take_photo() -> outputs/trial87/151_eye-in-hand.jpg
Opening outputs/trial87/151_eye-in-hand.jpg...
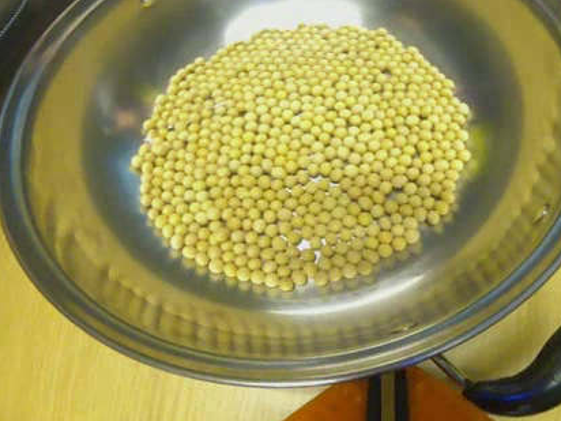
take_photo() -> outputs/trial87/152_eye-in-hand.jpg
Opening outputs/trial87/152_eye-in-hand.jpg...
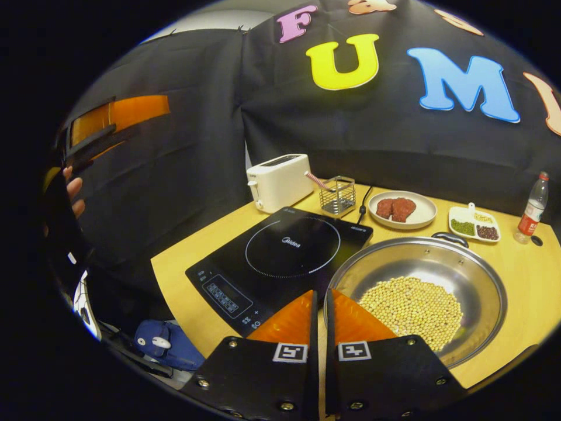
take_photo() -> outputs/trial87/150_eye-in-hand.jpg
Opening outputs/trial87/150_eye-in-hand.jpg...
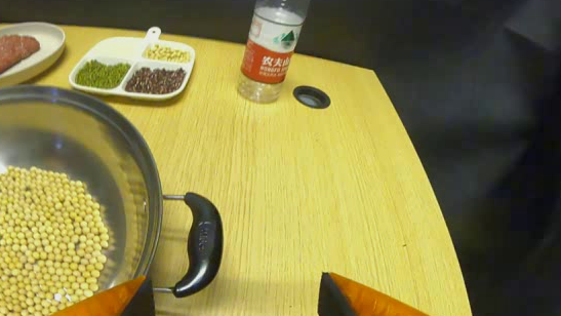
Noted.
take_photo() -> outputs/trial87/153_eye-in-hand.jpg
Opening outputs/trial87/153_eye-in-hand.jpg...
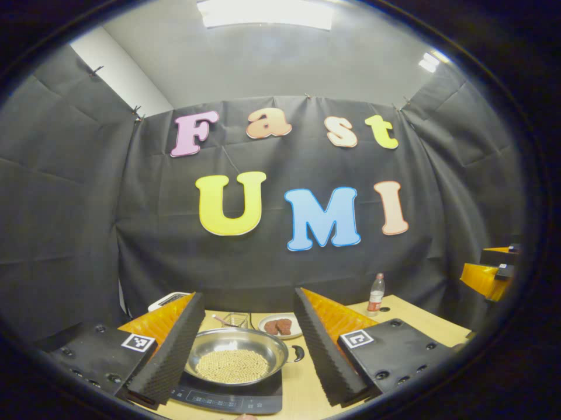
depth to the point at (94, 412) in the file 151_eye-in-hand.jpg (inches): 7
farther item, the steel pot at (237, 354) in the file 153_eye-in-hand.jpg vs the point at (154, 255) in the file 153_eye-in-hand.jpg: point at (154, 255) in the file 153_eye-in-hand.jpg
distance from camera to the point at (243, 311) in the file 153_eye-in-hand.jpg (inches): 29
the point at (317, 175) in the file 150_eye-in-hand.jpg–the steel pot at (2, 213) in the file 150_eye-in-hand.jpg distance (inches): 12
